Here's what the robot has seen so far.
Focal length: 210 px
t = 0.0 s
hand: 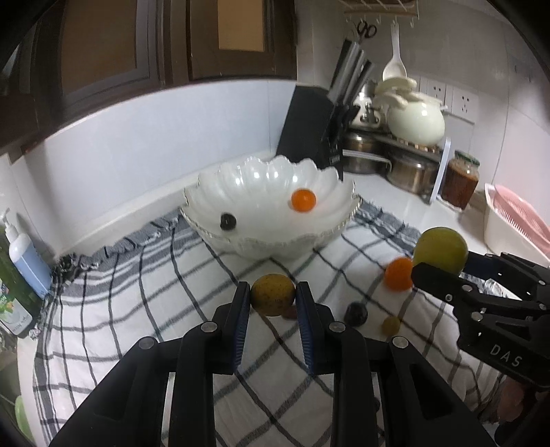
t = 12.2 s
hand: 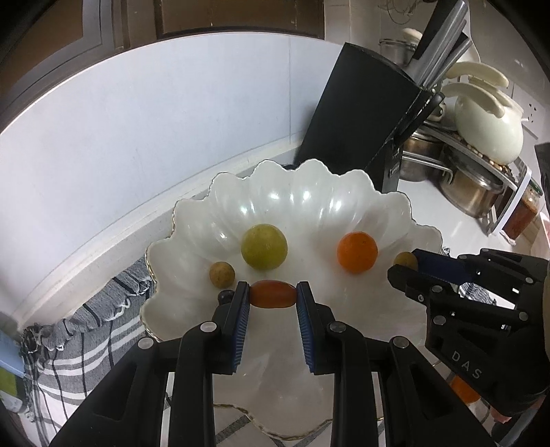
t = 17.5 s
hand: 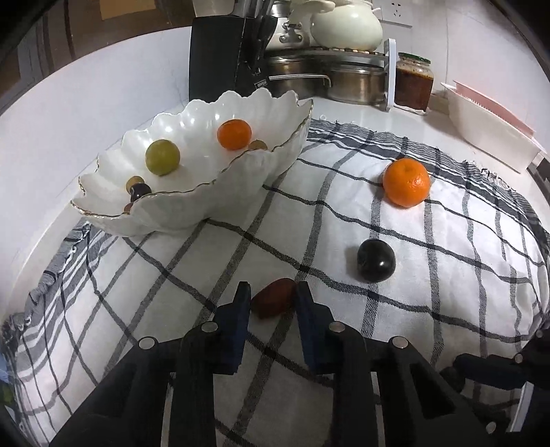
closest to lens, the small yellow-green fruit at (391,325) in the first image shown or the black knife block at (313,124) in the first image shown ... small yellow-green fruit
